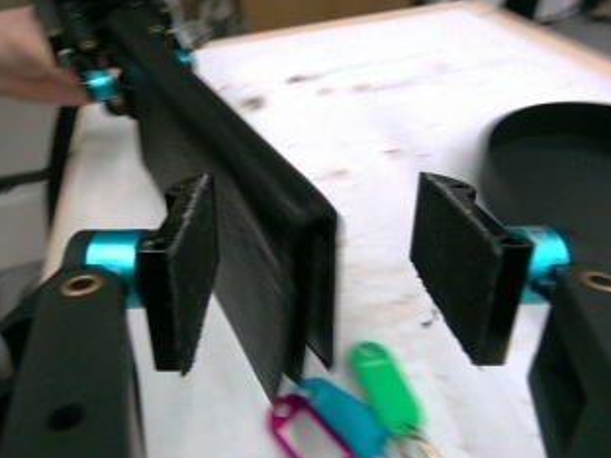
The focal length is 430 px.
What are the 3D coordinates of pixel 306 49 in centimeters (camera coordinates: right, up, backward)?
(0.1, 21.8, -51.9)

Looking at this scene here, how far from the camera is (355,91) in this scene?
43.1cm

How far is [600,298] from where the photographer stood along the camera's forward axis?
0.07 meters

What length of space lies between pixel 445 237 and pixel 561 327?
0.100ft

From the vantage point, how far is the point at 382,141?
360mm

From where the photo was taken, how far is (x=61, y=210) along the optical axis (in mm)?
311

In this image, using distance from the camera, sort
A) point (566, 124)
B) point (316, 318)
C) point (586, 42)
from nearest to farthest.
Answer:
point (316, 318)
point (566, 124)
point (586, 42)

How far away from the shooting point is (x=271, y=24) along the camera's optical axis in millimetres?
1762

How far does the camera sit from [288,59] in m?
0.50

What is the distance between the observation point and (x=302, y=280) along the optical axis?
0.413ft

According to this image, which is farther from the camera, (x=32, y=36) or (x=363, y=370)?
(x=32, y=36)

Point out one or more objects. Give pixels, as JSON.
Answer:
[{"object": "case", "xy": [249, 210]}]

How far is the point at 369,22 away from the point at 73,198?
46.0 centimetres

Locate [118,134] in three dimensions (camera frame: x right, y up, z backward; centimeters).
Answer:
(-17.7, 9.0, -39.2)

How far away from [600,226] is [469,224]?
242 millimetres

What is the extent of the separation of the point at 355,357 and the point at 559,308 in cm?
14.3

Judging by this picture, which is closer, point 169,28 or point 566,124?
point 169,28

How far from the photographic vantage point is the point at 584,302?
69 millimetres
